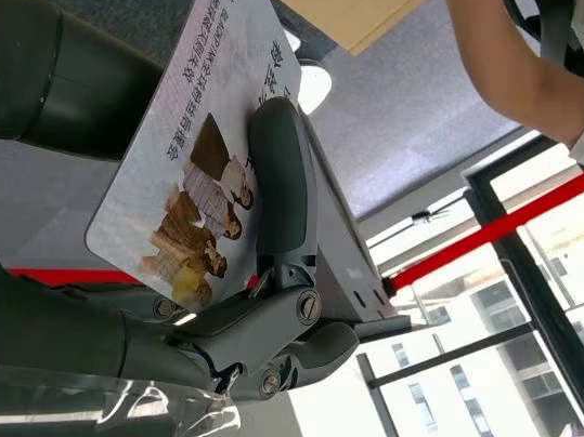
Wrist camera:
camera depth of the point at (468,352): 347.4 centimetres
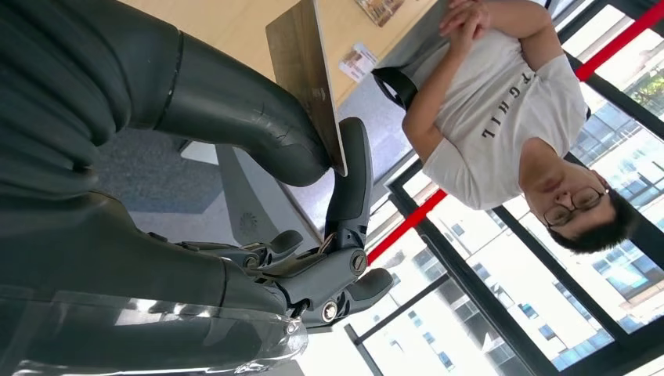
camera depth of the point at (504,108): 91.1 centimetres
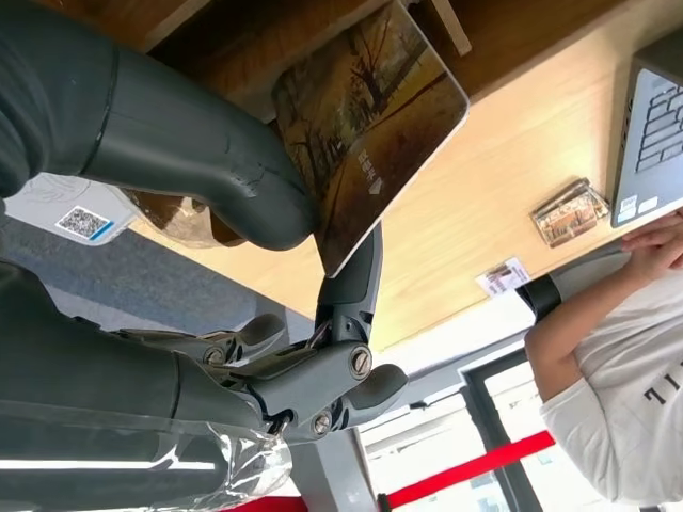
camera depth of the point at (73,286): 152.1 centimetres
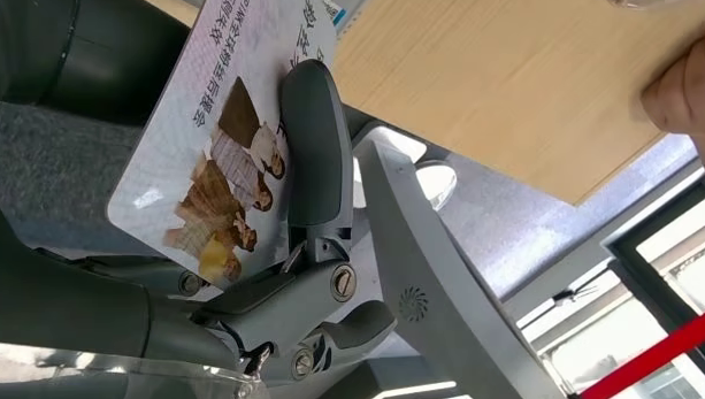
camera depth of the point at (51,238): 131.4 centimetres
